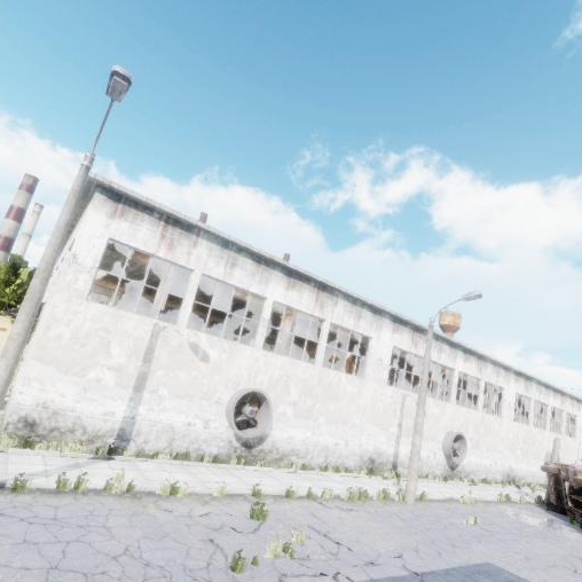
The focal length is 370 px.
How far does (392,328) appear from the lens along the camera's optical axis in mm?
24387

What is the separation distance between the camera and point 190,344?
16.0 m

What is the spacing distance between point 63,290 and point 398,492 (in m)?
17.1

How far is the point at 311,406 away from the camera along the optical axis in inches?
779

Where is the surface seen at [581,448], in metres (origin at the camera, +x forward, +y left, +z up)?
(42.86, -33.26, -18.16)

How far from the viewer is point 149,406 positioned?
14796 mm

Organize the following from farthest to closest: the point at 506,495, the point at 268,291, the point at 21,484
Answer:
1. the point at 506,495
2. the point at 268,291
3. the point at 21,484

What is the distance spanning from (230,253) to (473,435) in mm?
24802

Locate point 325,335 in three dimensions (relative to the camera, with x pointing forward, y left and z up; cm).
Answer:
(2084, -194, -254)

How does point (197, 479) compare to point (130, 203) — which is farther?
point (130, 203)

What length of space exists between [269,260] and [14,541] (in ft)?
46.7

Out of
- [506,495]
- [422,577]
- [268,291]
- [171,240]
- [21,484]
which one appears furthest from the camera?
[506,495]

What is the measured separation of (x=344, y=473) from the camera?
20.0 metres

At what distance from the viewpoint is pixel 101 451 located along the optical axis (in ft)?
43.8

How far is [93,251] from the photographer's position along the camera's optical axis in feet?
46.0

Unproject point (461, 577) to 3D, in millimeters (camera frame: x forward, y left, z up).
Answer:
(10136, -4654, -7901)

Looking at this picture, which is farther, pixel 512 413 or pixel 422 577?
pixel 512 413

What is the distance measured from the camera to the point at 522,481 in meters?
33.7

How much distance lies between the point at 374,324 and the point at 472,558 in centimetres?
1315

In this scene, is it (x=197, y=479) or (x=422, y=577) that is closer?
(x=422, y=577)

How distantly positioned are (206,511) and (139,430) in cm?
560

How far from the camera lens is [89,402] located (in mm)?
13519

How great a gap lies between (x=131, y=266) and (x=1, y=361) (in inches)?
784
